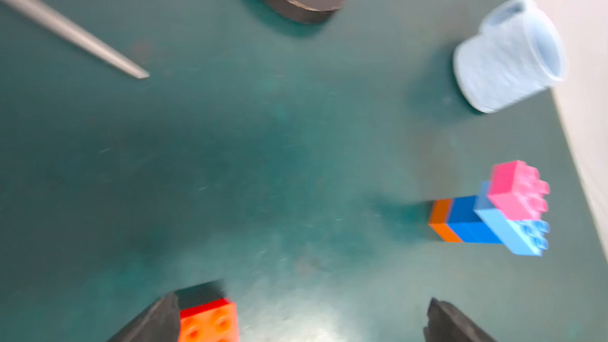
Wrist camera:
In the camera frame (x right, y forward, z up), what are the coordinates of the pale blue mug if the origin is placed at the point where the gripper's fingertips meet? Use cm.
[23.9, 20.6, 16.7]
